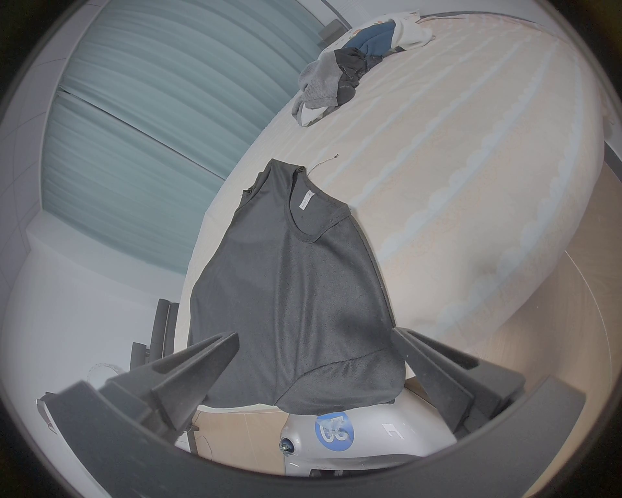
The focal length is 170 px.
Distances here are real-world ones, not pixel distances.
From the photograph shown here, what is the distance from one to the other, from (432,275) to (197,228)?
89.29 inches

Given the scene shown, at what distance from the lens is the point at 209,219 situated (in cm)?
100.8

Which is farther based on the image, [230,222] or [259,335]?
[230,222]

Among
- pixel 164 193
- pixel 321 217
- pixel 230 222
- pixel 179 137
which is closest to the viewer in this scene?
pixel 321 217

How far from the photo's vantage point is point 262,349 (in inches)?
8.10

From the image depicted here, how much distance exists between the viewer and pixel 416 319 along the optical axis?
10.9cm

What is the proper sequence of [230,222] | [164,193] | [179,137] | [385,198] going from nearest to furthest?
1. [385,198]
2. [230,222]
3. [179,137]
4. [164,193]

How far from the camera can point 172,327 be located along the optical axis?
1.553 m

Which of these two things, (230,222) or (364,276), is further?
(230,222)

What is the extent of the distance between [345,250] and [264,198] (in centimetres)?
26.9

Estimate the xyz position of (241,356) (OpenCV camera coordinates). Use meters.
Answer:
(-0.112, 0.173, 0.232)

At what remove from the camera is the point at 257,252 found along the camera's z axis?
1.004 ft

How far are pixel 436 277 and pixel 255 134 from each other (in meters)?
1.694

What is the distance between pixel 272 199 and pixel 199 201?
171.5 centimetres

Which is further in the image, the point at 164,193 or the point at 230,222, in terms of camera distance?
the point at 164,193

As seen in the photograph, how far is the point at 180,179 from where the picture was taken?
52.42 inches

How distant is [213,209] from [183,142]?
2.670ft

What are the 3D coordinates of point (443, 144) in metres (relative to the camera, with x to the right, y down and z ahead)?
(0.142, -0.112, 0.132)

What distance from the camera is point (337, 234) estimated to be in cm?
18.8

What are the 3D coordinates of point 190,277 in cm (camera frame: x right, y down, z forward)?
(-67.5, 15.5, 80.9)

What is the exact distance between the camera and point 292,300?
20.1 centimetres

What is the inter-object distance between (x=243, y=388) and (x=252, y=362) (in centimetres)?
5.1

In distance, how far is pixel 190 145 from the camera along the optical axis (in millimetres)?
1145
